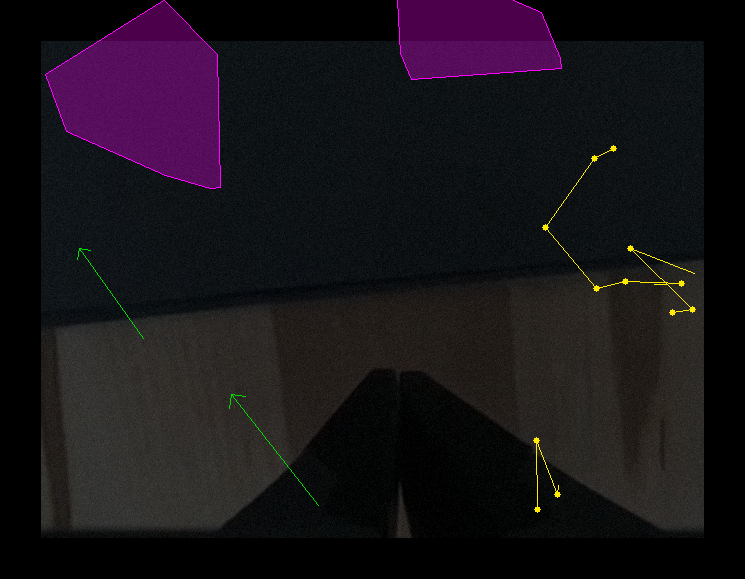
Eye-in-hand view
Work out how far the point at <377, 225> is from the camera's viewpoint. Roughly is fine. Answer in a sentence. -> The camera's distance to the point at <377, 225> comes out to 115 mm.
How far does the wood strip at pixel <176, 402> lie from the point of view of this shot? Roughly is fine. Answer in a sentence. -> The depth of the wood strip at pixel <176, 402> is 126 mm.
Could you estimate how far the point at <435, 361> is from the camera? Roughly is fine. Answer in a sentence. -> The camera is separated from the point at <435, 361> by 118 mm.
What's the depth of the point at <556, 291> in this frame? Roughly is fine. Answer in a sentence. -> In camera coordinates, the point at <556, 291> has a depth of 114 mm.
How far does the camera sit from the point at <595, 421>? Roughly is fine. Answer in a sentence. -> The camera is separated from the point at <595, 421> by 117 mm.
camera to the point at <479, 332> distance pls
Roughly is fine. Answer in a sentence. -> The point at <479, 332> has a depth from the camera of 117 mm.
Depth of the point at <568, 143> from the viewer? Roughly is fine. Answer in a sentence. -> The distance from the camera to the point at <568, 143> is 109 mm.
